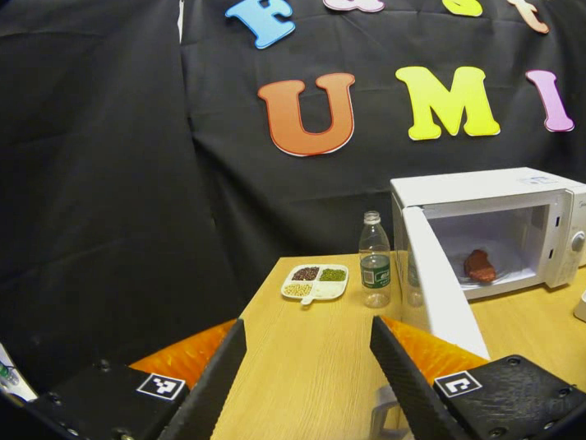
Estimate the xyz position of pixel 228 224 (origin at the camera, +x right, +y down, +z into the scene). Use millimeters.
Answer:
(-215, 17, 851)

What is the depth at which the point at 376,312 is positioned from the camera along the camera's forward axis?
1.542ft

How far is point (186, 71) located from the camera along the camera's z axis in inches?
28.51

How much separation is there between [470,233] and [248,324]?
0.56 metres

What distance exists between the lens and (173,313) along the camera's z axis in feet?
2.26

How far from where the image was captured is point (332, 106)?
733 millimetres

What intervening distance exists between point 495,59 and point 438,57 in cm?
24.9

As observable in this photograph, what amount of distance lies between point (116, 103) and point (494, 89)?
3.959ft

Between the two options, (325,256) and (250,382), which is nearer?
(250,382)

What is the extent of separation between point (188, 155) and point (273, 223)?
0.36 metres

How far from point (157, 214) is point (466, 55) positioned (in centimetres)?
117.1

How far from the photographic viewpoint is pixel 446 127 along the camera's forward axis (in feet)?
2.28

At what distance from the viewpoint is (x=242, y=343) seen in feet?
0.45

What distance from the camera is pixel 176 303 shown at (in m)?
0.70

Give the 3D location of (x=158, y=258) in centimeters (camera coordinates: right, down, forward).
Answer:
(-38.2, 12.6, 66.8)

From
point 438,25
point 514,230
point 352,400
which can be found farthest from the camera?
point 438,25

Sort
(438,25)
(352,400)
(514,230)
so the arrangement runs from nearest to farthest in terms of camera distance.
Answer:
(352,400) → (514,230) → (438,25)

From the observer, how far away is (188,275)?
0.74 meters

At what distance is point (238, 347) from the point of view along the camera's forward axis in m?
0.13

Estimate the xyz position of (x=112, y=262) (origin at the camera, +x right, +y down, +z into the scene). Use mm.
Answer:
(-470, 129, 556)

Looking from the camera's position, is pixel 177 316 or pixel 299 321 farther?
pixel 177 316

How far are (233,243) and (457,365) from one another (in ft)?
2.74

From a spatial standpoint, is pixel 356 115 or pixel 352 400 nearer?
pixel 352 400
